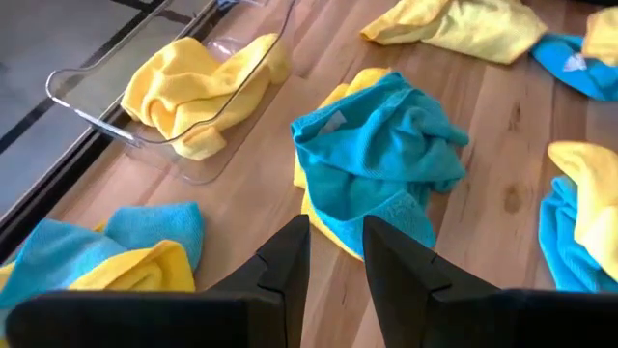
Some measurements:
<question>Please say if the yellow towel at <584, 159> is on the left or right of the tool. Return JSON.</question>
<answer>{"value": "right"}</answer>
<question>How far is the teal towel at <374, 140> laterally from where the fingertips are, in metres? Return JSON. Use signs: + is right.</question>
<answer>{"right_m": 0.052}</answer>
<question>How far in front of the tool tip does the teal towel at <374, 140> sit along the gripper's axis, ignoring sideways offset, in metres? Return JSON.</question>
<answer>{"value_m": 0.209}</answer>
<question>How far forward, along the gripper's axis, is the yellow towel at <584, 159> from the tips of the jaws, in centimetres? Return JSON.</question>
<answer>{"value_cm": 19.7}</answer>
